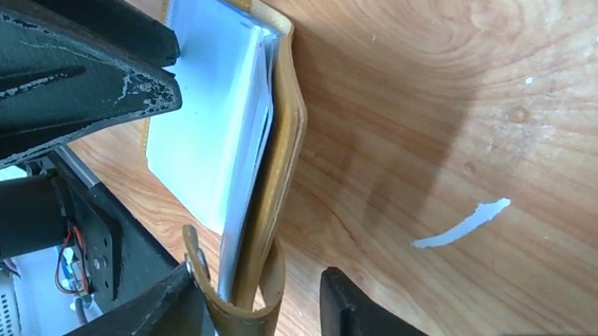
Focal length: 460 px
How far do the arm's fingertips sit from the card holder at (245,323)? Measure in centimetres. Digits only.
2.2
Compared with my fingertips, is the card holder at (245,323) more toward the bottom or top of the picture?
bottom
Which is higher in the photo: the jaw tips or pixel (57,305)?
the jaw tips
